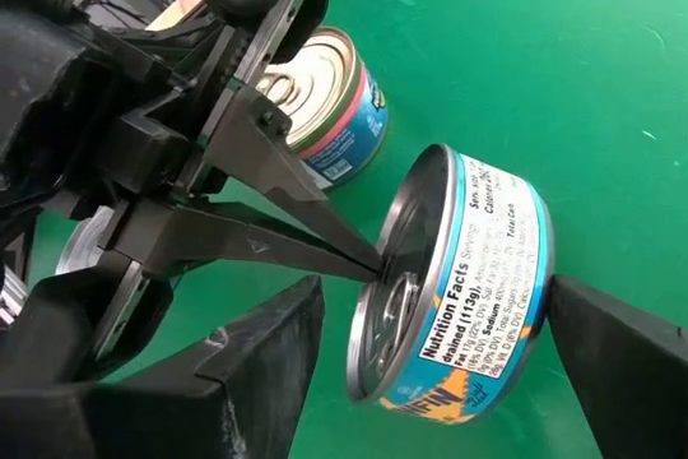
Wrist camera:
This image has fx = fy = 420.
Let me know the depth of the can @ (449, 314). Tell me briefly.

The range from the camera to the can @ (449, 314) is 4.1 inches.

